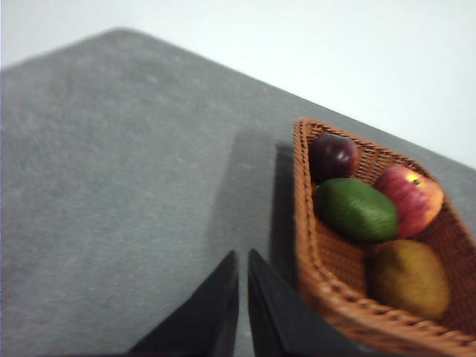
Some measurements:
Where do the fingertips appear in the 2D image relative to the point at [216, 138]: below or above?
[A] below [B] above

[A]

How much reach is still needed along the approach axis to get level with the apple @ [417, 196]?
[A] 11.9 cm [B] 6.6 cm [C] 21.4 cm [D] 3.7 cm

[C]

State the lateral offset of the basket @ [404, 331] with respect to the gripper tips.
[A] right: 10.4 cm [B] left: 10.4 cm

[A]

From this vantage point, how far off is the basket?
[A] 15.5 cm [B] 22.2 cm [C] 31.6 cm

[B]

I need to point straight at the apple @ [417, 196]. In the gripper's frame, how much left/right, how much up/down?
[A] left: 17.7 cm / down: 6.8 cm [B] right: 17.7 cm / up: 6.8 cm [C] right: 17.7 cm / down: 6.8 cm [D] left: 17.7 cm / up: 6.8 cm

[C]

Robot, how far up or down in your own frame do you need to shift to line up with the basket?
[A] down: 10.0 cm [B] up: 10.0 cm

[A]

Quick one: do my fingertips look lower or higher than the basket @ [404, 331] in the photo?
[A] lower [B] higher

[B]

